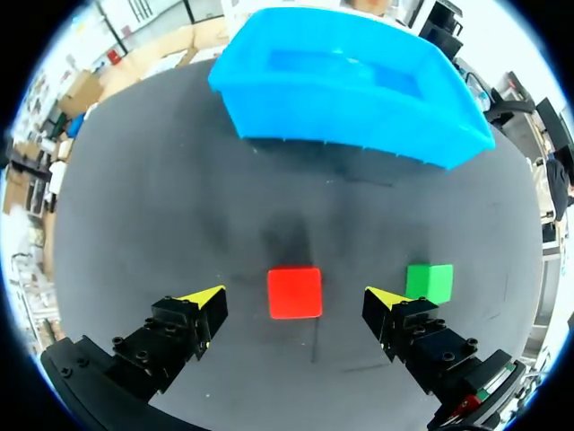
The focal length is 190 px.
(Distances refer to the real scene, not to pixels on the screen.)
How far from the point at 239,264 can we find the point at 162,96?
23.3 cm

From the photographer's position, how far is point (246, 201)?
139 millimetres

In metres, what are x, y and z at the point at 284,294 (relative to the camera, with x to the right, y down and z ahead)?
(-0.006, 0.042, 0.101)

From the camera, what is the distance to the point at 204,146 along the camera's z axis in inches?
5.74

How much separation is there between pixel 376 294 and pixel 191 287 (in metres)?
0.129

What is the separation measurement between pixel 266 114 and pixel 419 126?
11.0 cm

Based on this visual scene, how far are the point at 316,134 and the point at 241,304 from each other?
143 millimetres

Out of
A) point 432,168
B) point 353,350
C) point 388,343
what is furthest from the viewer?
point 432,168

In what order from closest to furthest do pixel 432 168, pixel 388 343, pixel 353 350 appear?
pixel 388 343
pixel 353 350
pixel 432 168

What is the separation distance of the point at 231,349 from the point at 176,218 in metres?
0.115

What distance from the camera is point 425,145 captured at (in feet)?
0.404

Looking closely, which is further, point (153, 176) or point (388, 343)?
point (153, 176)

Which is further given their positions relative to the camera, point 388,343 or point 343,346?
point 343,346

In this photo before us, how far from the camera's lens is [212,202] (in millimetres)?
137

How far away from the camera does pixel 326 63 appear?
6.64 inches

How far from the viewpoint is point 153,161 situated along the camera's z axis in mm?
142

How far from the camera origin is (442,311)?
128 mm

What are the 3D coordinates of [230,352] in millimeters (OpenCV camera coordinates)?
(-52, 106, 117)

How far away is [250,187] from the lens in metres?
0.141

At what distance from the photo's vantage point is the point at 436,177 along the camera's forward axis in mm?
151

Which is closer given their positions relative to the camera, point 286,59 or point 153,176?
point 153,176

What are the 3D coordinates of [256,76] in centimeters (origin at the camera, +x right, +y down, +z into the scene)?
(-2.1, -7.7, 8.0)
